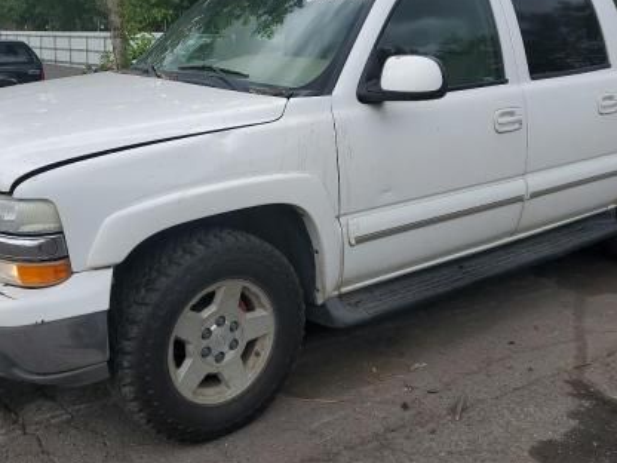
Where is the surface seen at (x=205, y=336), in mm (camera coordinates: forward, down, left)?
(3338, 407, 403)

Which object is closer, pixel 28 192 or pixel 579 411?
pixel 28 192

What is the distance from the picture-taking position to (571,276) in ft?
18.3

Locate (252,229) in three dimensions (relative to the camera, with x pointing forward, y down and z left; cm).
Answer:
(359, -1, 24)

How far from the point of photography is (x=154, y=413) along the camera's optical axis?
3207 mm

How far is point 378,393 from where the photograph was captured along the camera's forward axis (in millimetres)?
3890

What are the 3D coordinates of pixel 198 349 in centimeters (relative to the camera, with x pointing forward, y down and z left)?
(332, 46, 43)

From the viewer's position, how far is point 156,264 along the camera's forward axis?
316cm

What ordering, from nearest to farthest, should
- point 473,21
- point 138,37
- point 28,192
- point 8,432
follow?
1. point 28,192
2. point 8,432
3. point 473,21
4. point 138,37

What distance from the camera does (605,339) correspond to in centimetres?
452

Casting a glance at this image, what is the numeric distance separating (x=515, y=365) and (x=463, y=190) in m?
0.89

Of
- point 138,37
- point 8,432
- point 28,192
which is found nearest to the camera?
point 28,192

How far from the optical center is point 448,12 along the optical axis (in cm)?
415

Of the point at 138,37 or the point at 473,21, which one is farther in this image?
the point at 138,37

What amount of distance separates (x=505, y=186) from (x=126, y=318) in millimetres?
2137

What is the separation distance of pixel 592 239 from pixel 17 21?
47.9 m

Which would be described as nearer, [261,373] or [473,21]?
[261,373]

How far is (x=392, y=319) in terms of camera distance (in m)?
4.83

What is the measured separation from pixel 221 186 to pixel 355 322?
93 cm

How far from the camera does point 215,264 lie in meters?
3.23

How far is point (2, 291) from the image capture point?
294 cm

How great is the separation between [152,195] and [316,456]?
1209 millimetres

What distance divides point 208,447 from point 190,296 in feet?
2.14
